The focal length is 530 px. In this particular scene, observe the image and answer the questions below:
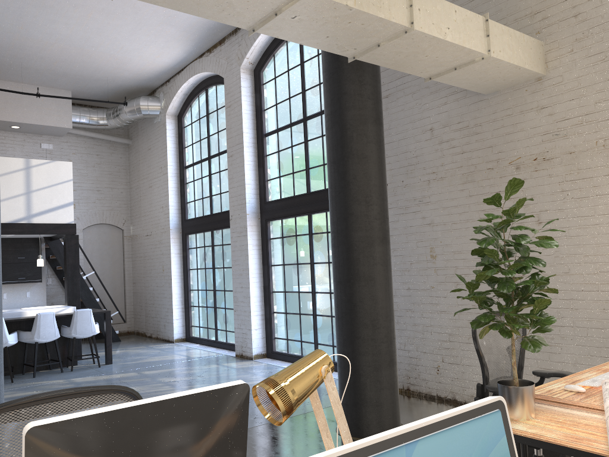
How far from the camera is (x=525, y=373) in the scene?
4.74 m

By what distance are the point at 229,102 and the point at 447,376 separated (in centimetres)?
578

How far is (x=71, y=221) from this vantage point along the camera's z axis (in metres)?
9.32

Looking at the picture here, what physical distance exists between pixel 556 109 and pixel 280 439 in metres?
3.67

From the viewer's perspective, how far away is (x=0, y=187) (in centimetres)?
868

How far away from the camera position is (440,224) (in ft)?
17.9

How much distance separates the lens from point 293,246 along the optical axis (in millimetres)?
8036

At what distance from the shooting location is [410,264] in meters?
5.80

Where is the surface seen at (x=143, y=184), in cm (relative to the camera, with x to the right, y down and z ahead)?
(-369, -120, 1205)

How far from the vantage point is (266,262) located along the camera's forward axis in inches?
335

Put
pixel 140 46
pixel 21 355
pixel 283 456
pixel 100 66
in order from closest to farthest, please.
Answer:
pixel 283 456 → pixel 21 355 → pixel 140 46 → pixel 100 66

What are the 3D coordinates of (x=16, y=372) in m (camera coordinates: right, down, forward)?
(-4.44, 2.10, 8.13)

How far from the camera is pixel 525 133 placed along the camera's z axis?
15.5 ft

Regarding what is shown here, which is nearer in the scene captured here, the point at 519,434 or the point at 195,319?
the point at 519,434

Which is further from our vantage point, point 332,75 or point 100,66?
point 100,66

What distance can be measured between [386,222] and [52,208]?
22.4 feet

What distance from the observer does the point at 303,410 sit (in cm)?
536

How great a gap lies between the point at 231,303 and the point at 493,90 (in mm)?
6148

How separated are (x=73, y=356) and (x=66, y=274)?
1.69 metres

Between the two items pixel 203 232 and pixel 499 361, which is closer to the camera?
pixel 499 361

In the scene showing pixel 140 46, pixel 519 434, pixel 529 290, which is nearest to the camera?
pixel 519 434

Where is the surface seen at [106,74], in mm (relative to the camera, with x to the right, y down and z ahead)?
(-3939, -3215, 10472)

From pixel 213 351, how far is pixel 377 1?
24.4 ft
